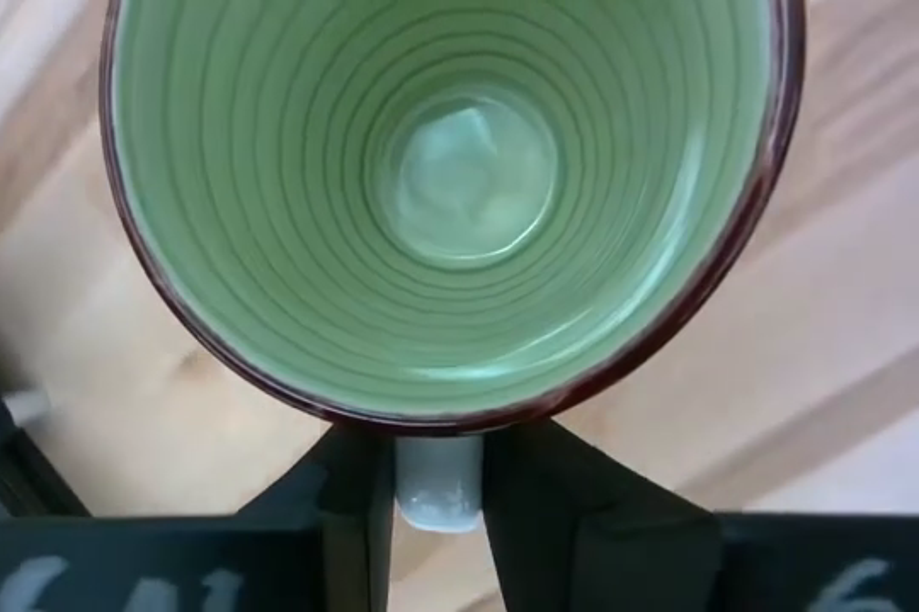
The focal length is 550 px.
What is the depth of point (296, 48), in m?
0.10
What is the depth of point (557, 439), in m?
0.08
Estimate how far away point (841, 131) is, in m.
0.14
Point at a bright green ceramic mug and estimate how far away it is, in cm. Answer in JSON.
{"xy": [445, 184], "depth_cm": 13.1}
